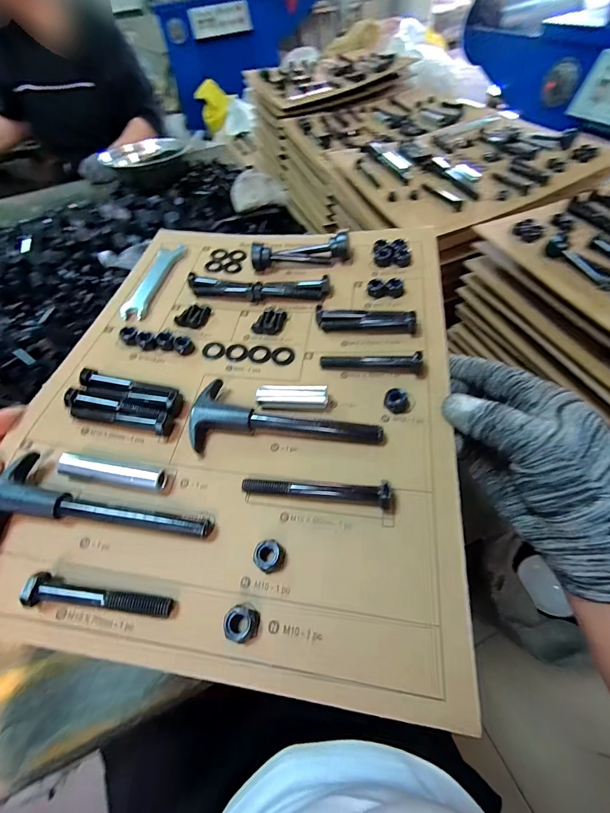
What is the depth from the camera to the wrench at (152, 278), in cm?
33.6
